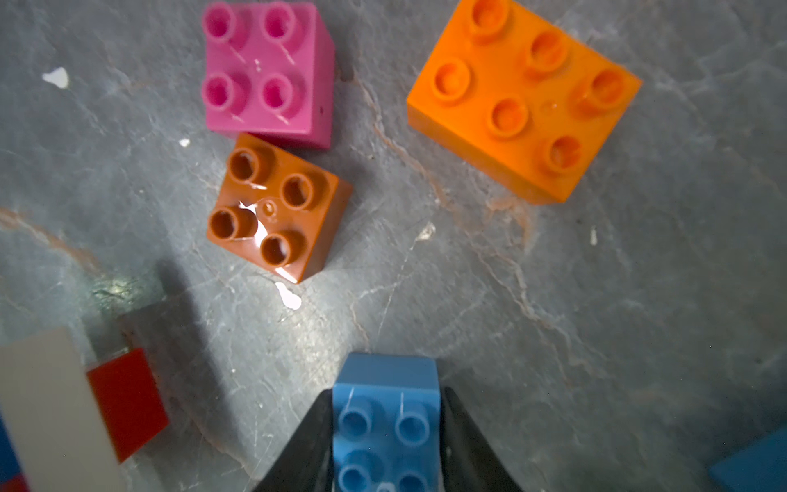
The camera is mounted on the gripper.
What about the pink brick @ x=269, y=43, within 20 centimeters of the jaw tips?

Yes.

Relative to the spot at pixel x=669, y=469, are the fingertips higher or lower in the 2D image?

Higher.

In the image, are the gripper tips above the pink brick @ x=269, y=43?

No.

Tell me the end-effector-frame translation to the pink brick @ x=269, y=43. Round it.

Left 3 centimeters, then up 10 centimeters, then forward 3 centimeters.

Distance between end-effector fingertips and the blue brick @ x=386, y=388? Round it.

About 2 centimeters.

